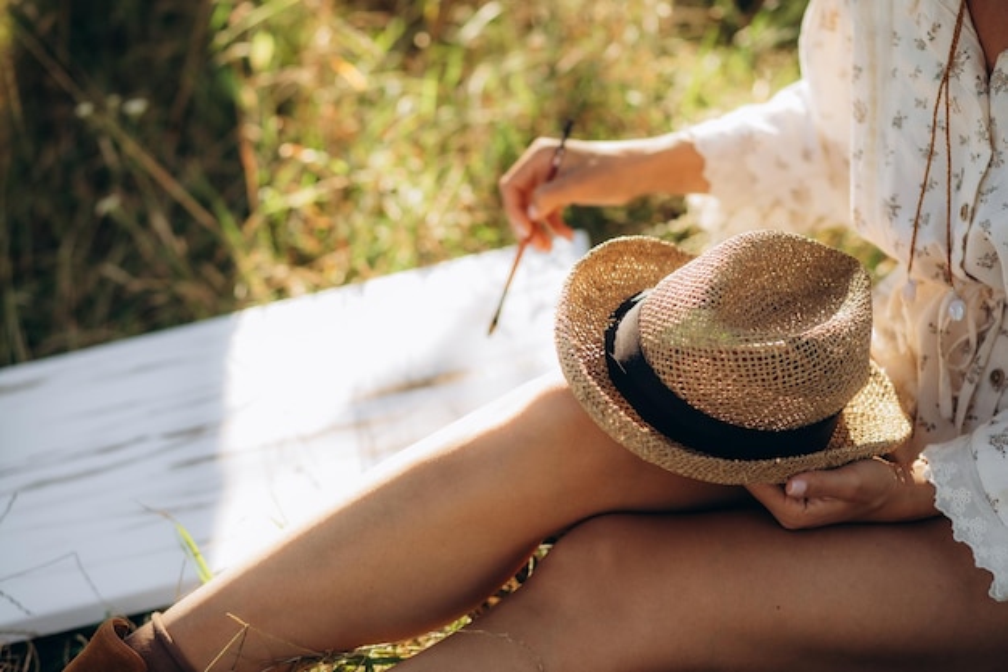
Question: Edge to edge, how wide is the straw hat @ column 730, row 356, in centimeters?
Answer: 25.6 centimeters

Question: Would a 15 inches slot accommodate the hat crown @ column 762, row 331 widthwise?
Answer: Yes

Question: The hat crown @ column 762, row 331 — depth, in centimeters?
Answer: 129.3 centimeters

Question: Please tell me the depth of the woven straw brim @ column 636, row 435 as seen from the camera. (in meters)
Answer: 1.277 meters

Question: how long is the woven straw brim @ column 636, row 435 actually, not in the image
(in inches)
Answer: 11.0 inches

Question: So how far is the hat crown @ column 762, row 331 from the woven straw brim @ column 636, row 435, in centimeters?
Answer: 12.1 centimeters

